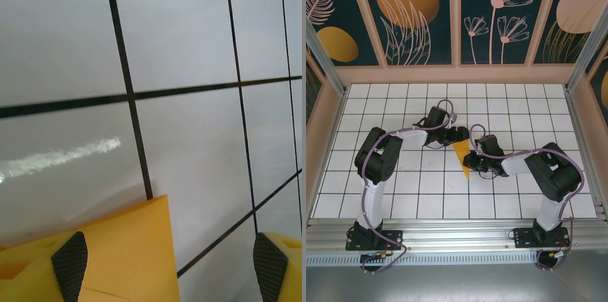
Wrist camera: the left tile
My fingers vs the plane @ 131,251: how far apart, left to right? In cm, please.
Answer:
left 1.8 cm
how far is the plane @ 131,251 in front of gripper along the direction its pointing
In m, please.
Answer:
approximately 0.014 m
